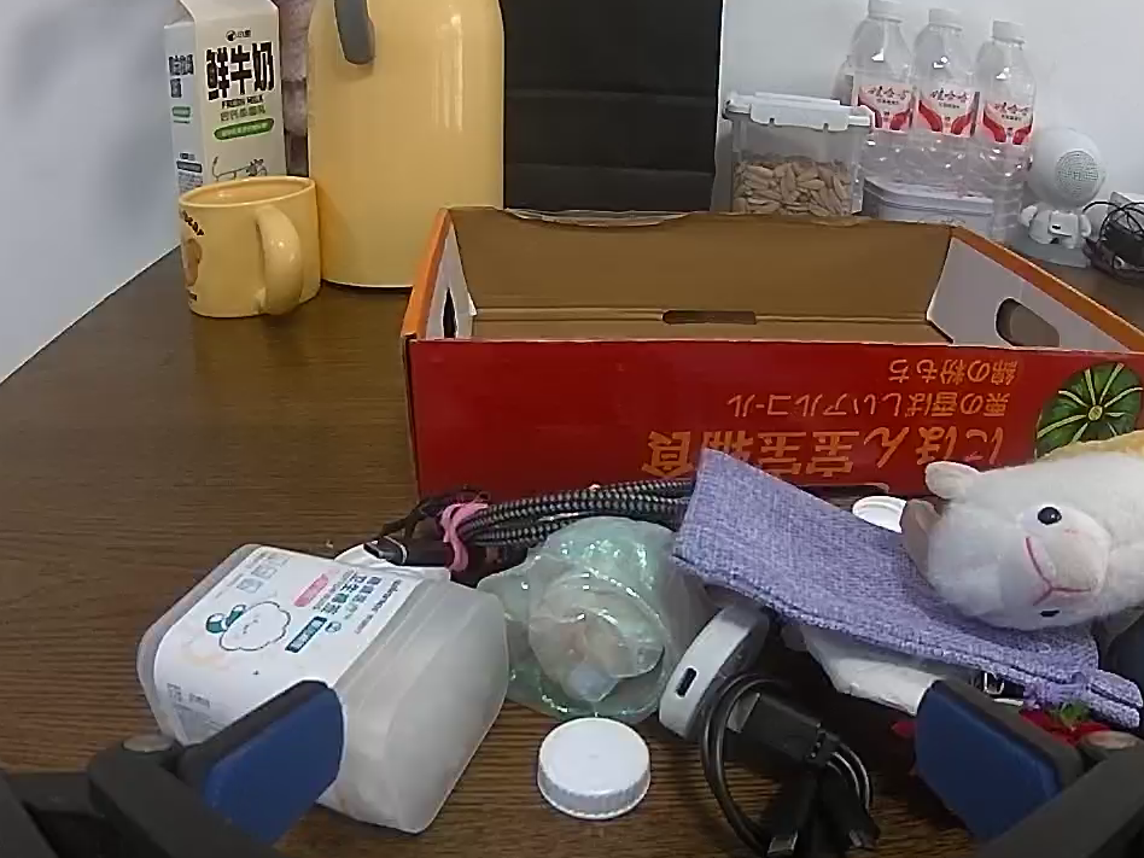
Operator: Imagine someone sliding the yellow flask over to the black paper bag located at (600, 35). Right or left, in the image?
Robot: Right
Operator: To reach the milk carton located at (220, 71), does the yellow flask need to go left or right, judging by the image?
Robot: Left
Operator: If you use the yellow flask as a reference, is the open red cardboard box located at (759, 397) on the left or the right in the photo?
Robot: Right
Operator: Getting the white cap located at (594, 771) to the yellow mug means moving it which way on screen, right or left?
Robot: Left
Operator: Looking from the white cap located at (594, 771) in the image, is the yellow flask up or down?
Robot: Up
